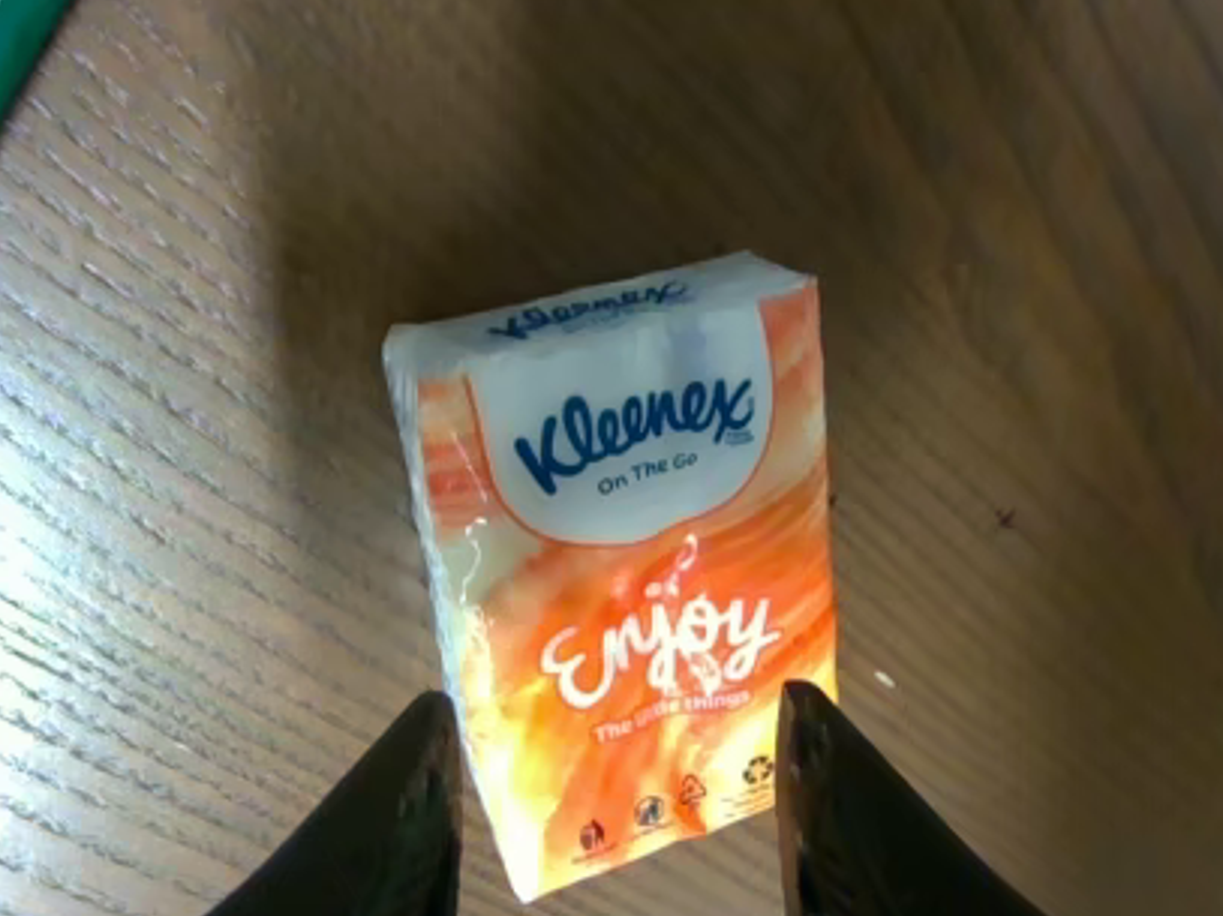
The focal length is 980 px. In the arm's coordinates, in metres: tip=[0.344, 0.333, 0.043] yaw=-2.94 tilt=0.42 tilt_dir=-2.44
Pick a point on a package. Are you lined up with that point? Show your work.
Package: at (605, 406)
Where the gripper would land: (587, 755)
Error right in the picture: about 0.002 m
Error up in the picture: about 0.036 m
Picture right, in the arm's axes = (cos(yaw), sin(yaw)) = (cos(-2.94), sin(-2.94)) = (-0.980, -0.200)
Picture up, in the arm's axes = (-sin(yaw), cos(yaw)) = (0.200, -0.980)
Move = error right * picture right + error up * picture up = 0.002 * (-0.980, -0.200) + 0.036 * (0.200, -0.980) = (0.005, -0.036) m
Target = tip + move = (0.344, 0.333) + (0.005, -0.036) = (0.349, 0.297) m
Distance to move = sqrt(0.005^2 + (-0.036)^2) = 0.036 m
Lined up (within 0.02 m)? 0.036 >= 0.02, so no
